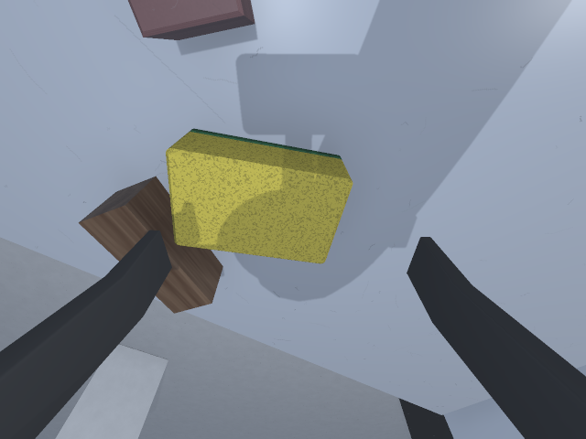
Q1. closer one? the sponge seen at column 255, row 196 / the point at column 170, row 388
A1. the sponge seen at column 255, row 196

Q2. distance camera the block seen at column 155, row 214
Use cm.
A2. 15.6 centimetres

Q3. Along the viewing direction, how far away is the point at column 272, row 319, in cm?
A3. 26.0 centimetres

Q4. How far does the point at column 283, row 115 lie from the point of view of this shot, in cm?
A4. 14.7 centimetres

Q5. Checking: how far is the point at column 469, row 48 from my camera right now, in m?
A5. 0.130 metres

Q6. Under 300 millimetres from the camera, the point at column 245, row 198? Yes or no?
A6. yes

